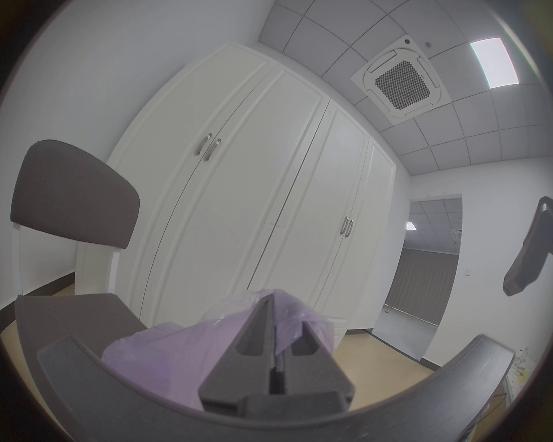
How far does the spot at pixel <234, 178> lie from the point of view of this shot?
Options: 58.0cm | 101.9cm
58.0cm

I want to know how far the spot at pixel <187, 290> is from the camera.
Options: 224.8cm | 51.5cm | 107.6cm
51.5cm

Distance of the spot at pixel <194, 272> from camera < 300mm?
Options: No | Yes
No

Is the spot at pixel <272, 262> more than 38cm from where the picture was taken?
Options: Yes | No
Yes

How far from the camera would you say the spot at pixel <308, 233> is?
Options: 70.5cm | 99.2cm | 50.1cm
70.5cm

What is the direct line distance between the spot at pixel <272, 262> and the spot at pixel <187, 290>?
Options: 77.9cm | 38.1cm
38.1cm

